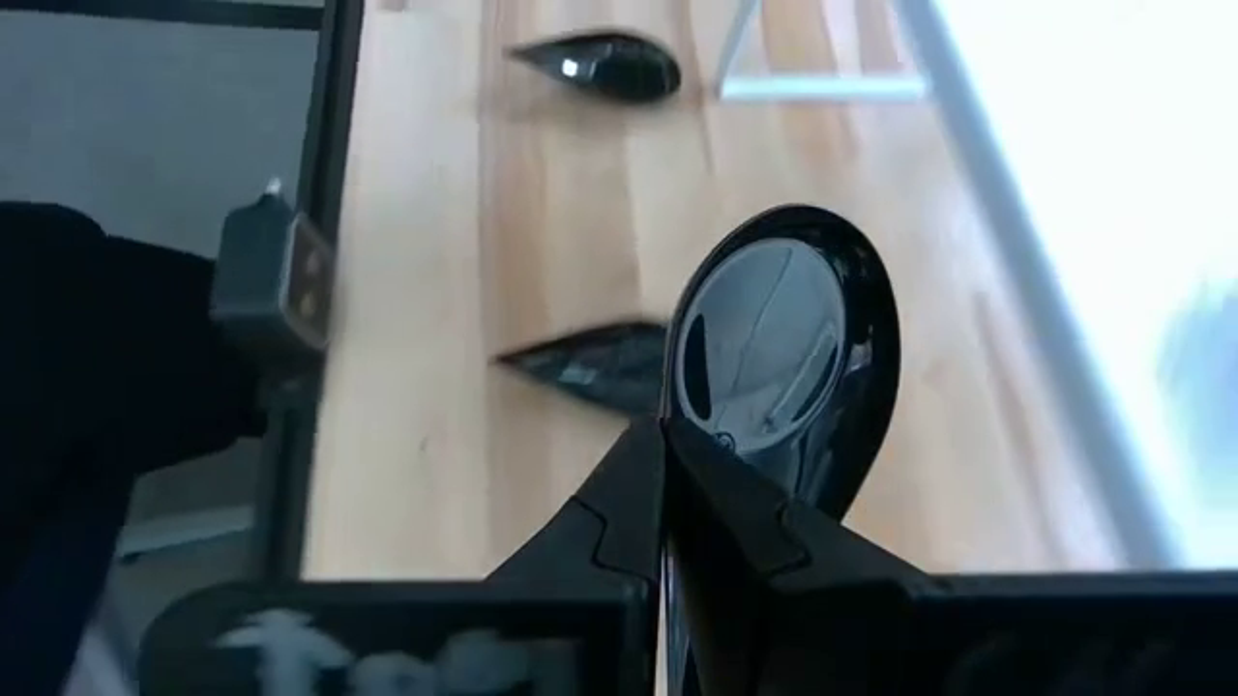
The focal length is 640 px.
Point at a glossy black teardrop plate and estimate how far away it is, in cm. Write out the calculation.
Location: (612, 64)
Opposite edges: (544, 41), (680, 86)
Span in pixels = √((680 - 544)² + (86 - 41)²) = 143 px
Physical span ≈ 7.5 cm
Depth = focal length × physical span / span in pixels = 640 × 7.5 / 143 = 33.6 cm
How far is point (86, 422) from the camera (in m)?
0.433
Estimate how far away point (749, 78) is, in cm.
35.7
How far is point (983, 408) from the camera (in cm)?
30.2
